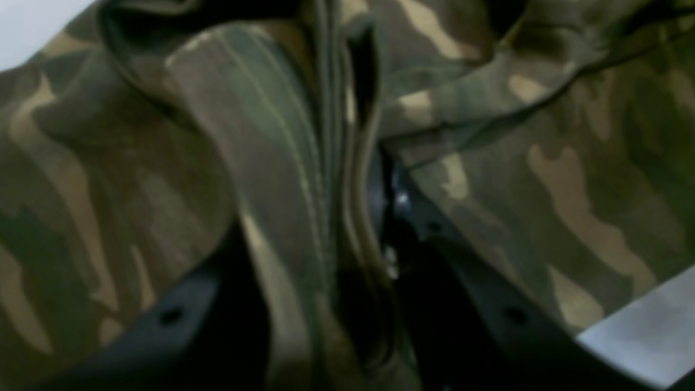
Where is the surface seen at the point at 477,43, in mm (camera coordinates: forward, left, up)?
(161, -55, 64)

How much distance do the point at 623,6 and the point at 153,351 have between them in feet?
0.639

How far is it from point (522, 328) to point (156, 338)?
56 mm

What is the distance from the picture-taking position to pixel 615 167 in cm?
16.7

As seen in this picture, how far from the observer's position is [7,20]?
13.9cm

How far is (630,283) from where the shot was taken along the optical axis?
0.164 m

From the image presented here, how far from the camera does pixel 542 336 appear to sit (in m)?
0.058

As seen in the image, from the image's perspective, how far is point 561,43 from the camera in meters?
0.150

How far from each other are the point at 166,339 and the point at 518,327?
5.4 centimetres

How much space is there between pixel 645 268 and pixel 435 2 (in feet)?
0.476

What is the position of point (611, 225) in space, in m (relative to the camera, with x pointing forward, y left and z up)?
(0.165, -0.114, -0.013)

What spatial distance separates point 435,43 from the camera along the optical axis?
159 mm

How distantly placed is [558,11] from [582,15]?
11mm

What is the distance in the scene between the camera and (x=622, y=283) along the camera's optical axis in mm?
164

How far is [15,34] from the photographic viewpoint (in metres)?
0.139

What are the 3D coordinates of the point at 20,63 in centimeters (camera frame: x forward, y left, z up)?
(13.8, 12.0, 4.8)

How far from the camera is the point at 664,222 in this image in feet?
0.538
